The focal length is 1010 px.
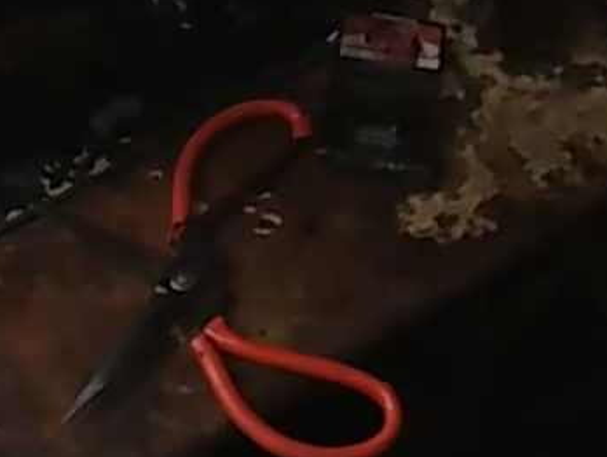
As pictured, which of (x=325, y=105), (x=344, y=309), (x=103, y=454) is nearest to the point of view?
(x=103, y=454)

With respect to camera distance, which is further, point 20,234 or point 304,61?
point 304,61

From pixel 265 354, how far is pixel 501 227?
0.456ft

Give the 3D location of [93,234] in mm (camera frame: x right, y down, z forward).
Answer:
(-103, 3, 492)

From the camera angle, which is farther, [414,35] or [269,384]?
[414,35]

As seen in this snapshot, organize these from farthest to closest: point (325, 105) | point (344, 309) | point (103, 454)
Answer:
point (325, 105) > point (344, 309) > point (103, 454)

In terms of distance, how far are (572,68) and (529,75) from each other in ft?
0.081

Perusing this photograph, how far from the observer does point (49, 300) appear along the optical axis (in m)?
0.472

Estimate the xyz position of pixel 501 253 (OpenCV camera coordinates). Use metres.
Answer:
(0.096, 0.013, 0.509)

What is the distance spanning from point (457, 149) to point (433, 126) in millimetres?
17

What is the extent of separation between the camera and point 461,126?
547mm

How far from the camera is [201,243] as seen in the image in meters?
0.497

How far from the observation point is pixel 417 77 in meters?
0.549

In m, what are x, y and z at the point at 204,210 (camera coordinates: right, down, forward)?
(-0.049, -0.009, 0.505)

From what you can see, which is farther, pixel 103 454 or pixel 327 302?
pixel 327 302

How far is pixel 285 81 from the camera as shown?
54.6 centimetres

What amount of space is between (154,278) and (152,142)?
8.3cm

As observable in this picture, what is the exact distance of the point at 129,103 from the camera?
53.9cm

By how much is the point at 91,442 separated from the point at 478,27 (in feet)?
0.995

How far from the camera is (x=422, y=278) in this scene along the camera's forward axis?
19.48 inches

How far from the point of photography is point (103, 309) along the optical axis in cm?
46.8

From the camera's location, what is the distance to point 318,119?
0.531 meters

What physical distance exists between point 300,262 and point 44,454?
154 millimetres
